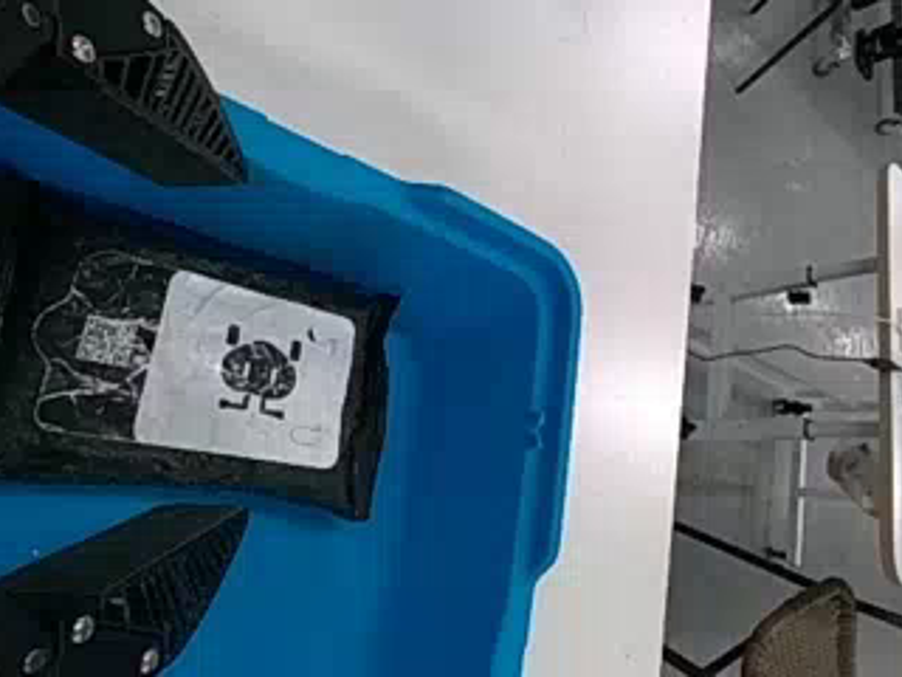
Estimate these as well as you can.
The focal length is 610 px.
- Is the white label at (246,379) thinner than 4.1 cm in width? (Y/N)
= N
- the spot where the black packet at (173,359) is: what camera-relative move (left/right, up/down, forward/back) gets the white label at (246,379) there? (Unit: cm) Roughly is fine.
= 2 left; 1 up; 1 back
